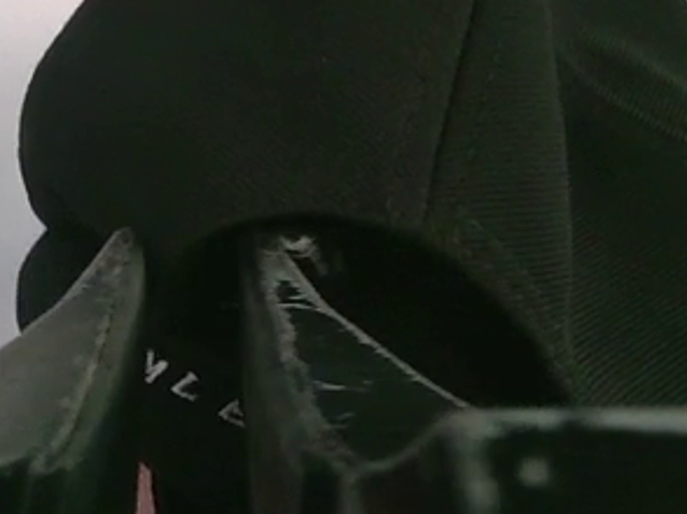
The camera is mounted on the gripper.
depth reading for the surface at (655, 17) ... 7 in
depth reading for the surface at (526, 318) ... 5 in
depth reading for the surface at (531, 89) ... 6 in
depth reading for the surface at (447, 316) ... 5 in
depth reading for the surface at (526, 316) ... 5 in
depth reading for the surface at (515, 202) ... 5 in
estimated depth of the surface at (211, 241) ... 5 in
